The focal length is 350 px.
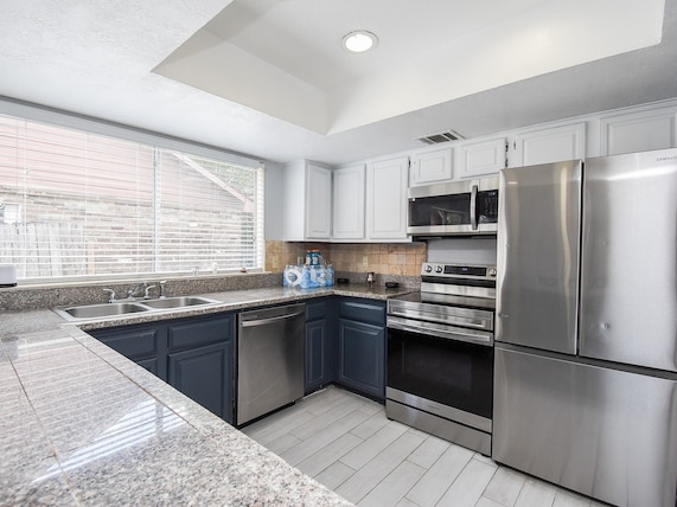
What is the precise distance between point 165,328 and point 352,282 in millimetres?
1993

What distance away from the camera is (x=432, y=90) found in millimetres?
2056

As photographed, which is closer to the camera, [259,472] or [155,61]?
[259,472]

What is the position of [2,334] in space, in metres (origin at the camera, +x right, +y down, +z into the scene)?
(-1.45, 0.35, 1.50)

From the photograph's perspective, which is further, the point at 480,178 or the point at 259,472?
the point at 480,178

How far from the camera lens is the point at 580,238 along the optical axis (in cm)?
177

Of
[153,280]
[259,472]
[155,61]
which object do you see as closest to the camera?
[259,472]

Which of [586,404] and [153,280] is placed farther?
[153,280]

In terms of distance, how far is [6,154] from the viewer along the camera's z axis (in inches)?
82.8

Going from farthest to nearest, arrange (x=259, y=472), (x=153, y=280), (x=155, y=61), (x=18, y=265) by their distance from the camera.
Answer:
(x=153, y=280) > (x=18, y=265) > (x=155, y=61) > (x=259, y=472)

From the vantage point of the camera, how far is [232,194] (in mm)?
3220

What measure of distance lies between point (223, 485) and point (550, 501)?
1975mm

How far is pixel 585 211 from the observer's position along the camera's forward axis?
5.78ft

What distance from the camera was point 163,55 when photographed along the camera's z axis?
5.28ft

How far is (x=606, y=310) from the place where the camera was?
1.70 metres

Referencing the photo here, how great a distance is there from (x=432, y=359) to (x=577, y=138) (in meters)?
1.69

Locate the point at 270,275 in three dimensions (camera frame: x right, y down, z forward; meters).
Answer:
(-0.67, 0.22, 3.42)

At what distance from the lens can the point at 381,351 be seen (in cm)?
274

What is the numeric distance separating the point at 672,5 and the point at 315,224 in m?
2.70

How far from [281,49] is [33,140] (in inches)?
65.3

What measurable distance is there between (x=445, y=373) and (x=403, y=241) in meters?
1.16

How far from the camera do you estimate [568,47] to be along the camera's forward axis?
161cm

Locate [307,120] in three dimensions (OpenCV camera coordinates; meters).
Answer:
(-0.22, -0.96, 2.49)
